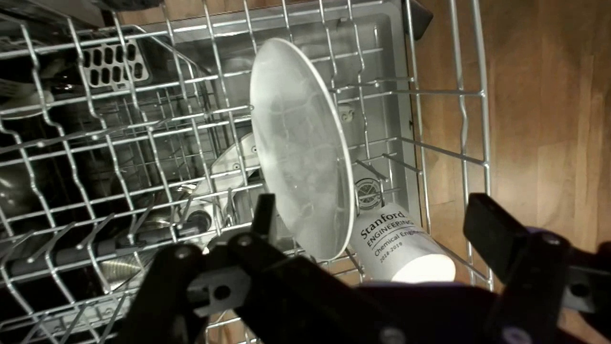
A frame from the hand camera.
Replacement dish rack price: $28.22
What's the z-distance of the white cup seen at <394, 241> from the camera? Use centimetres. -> 36.6
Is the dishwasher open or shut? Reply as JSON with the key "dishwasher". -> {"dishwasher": "open"}
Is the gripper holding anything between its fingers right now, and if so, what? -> Nothing that I can see
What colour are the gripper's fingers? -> Black
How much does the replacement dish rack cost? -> $28.22
